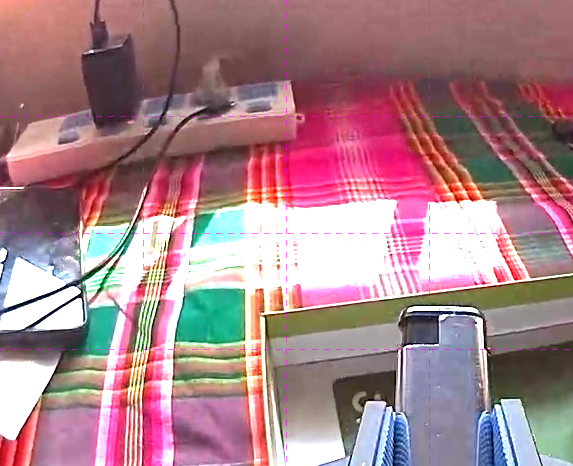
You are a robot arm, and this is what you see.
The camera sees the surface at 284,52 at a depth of 0.52 m.
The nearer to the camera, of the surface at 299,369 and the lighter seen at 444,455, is the lighter seen at 444,455.
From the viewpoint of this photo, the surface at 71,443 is 0.23 m away.
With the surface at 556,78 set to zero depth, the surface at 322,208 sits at -0.17 m.
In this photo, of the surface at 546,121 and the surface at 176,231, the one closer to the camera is the surface at 176,231.
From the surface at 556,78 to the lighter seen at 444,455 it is 0.54 m.
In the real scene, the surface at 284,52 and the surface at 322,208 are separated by 0.24 m, point to point.
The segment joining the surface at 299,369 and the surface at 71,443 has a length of 0.12 m.
